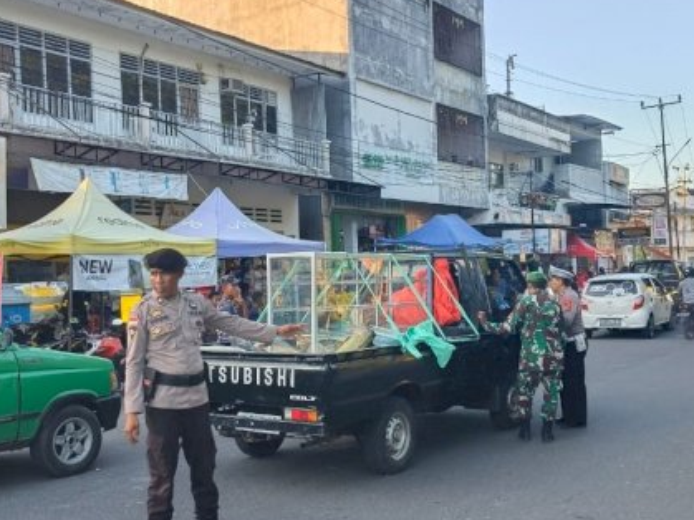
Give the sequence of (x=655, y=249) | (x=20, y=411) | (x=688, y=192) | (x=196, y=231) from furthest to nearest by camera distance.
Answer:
(x=688, y=192) > (x=655, y=249) > (x=196, y=231) > (x=20, y=411)

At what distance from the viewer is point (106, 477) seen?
7237mm

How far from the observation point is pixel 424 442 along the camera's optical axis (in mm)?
8413

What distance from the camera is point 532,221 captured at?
3463cm

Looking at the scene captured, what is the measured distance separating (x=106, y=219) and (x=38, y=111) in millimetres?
6346

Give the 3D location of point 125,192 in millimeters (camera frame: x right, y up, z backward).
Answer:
(-4995, 1506, -18905)

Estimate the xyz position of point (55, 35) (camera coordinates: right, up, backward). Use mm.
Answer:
(-6817, 5245, -19743)

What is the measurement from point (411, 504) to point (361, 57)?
23546mm

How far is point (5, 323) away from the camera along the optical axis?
41.5 feet

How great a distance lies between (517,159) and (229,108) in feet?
69.3

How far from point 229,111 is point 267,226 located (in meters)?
3.58

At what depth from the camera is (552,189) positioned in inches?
1663

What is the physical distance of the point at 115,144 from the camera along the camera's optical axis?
19.5m

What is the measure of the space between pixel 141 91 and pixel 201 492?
1804 cm

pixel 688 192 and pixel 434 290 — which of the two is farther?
pixel 688 192

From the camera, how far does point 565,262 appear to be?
41802 millimetres

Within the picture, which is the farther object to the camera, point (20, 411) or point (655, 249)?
point (655, 249)

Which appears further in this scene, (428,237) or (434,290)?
(428,237)

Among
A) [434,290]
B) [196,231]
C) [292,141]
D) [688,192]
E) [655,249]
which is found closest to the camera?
[434,290]

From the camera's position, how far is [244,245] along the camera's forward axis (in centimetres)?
1578

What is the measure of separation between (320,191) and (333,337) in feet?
61.7

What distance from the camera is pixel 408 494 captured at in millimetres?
6464

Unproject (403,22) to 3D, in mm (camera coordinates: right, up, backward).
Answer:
(2050, 8616, -30645)
